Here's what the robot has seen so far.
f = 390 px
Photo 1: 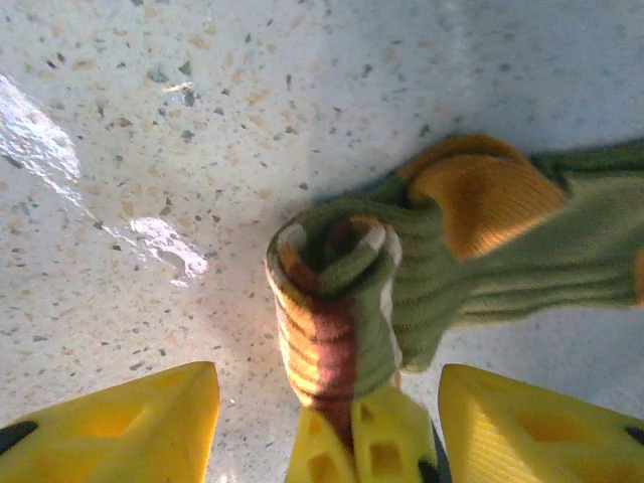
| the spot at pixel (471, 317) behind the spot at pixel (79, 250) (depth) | 6.7 cm |
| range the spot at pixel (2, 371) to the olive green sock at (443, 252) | 14.5 cm |
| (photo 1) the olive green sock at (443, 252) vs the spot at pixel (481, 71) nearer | The spot at pixel (481, 71) |
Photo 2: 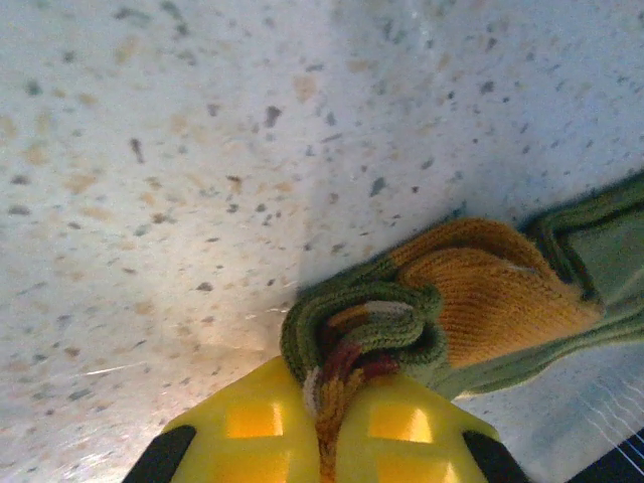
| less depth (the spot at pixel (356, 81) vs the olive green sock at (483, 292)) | The spot at pixel (356, 81) |
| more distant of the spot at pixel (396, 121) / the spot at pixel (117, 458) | The spot at pixel (117, 458) |
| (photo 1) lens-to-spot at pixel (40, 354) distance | 12.0 cm |
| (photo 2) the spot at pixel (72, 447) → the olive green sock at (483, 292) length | 10.2 cm |
